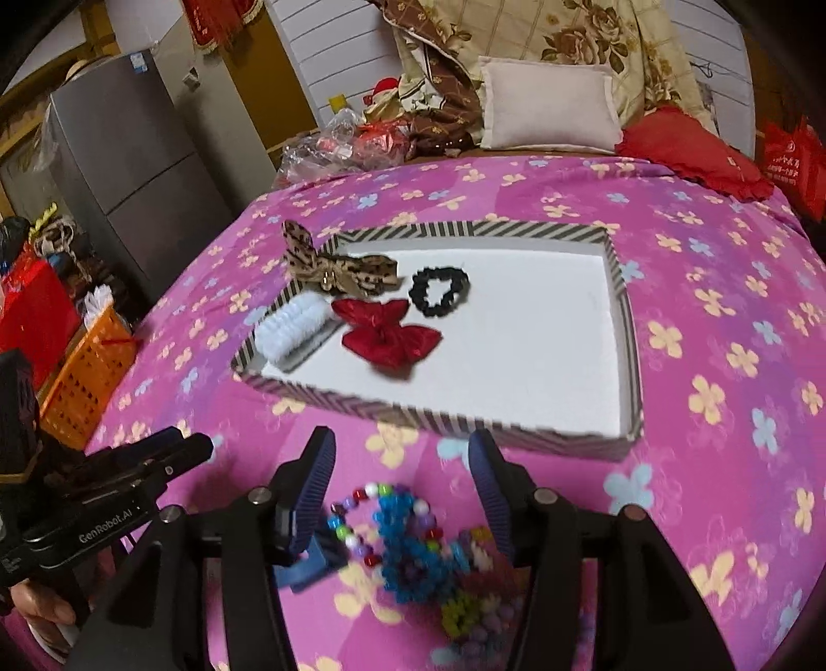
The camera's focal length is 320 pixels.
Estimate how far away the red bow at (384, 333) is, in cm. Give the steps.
Real size ≈ 7.7 cm
Opposite edges: (345, 333), (440, 333)
Apparent size = 440 − 345 = 95 px
Distance from the camera = focal length × real size / apparent size = 320 × 7.7 / 95 = 25.9 cm
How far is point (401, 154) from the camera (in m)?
0.75
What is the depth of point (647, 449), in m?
0.15
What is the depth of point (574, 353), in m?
0.21
